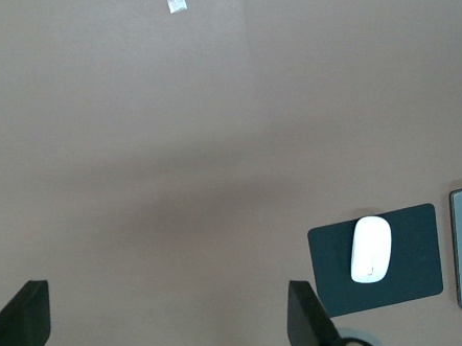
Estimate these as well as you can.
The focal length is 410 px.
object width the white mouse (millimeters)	59
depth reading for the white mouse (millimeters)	634
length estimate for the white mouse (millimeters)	109
